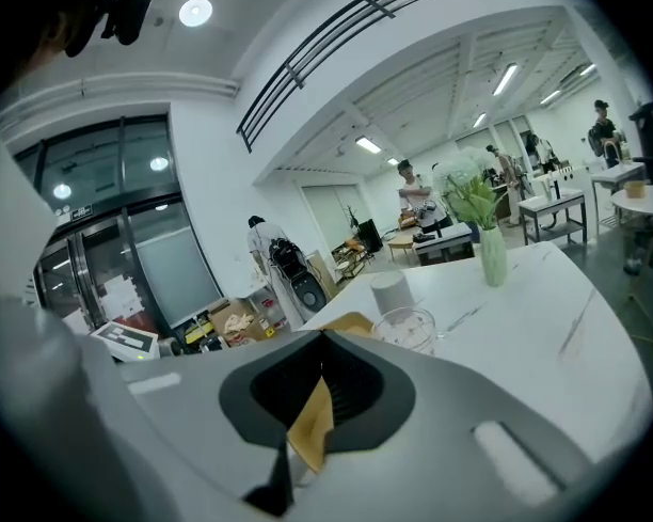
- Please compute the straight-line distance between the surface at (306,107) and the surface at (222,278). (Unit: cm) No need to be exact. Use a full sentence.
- Measured in 3D, the distance from the surface at (306,107) to the surface at (222,278) is 253 cm.
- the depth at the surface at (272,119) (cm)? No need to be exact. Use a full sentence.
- Measured from the camera, the surface at (272,119) is 203 cm away.
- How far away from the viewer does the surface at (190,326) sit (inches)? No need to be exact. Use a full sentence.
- The z-distance from the camera to the surface at (190,326) is 71 in.
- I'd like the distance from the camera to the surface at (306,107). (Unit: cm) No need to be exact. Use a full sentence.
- The depth of the surface at (306,107) is 151 cm.
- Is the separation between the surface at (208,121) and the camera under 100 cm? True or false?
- False.
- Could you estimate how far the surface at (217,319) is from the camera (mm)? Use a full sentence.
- The depth of the surface at (217,319) is 1596 mm.
